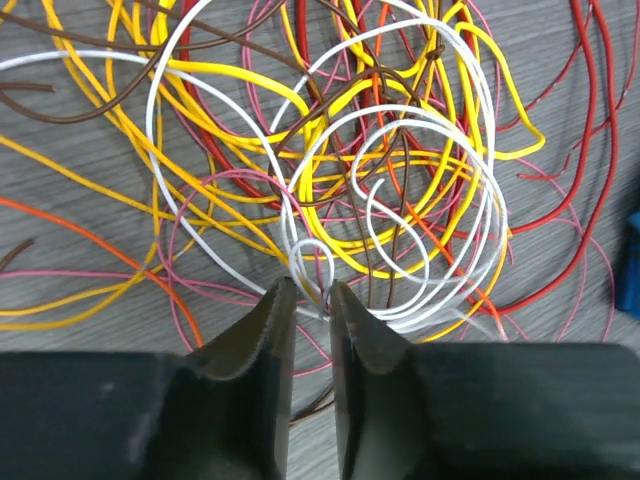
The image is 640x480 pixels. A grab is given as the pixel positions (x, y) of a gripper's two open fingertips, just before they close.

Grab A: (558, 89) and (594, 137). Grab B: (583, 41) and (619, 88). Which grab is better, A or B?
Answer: A

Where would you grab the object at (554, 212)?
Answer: [[543, 129], [591, 174]]

